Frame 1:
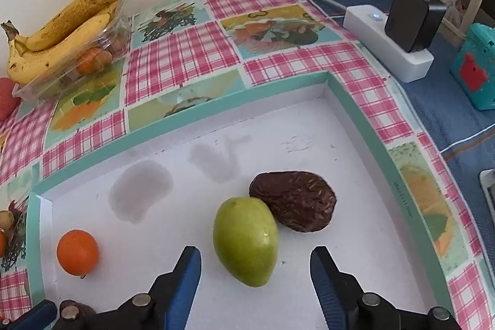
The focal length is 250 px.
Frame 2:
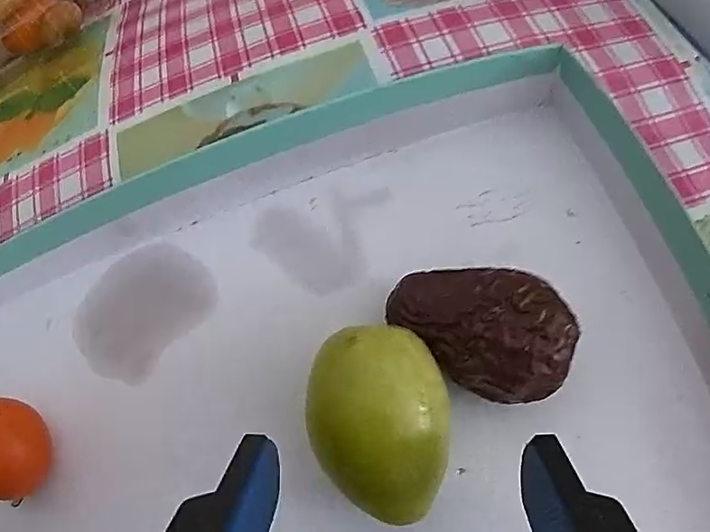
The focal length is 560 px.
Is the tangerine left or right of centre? left
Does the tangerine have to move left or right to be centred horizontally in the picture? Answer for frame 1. right
